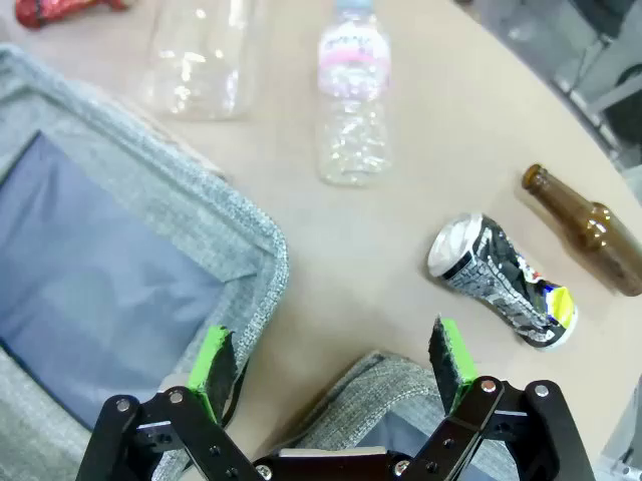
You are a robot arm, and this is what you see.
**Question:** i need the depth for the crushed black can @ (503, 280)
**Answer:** 23.0 centimeters

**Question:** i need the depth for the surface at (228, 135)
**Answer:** 26.5 centimeters

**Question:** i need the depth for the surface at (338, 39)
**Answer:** 23.5 centimeters

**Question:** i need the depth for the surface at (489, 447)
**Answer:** 25.9 centimeters

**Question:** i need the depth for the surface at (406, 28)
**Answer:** 30.1 centimeters

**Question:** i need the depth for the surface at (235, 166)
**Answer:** 26.4 centimeters

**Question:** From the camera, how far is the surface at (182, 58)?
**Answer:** 26.6 centimeters

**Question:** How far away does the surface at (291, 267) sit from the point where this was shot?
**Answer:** 26.2 centimeters

